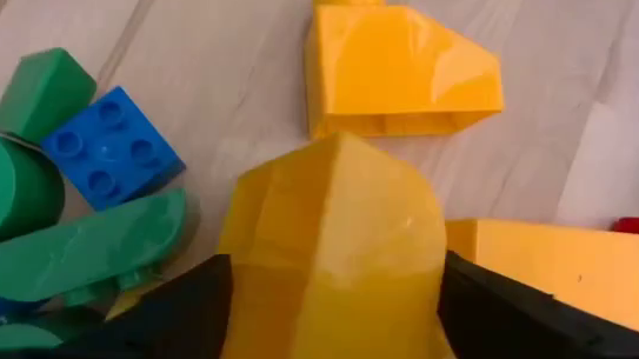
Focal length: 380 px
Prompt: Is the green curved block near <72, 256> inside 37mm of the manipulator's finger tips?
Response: No

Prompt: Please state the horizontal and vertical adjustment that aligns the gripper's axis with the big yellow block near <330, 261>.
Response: Left by 3mm, up by 17mm

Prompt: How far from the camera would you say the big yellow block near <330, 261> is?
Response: 79mm

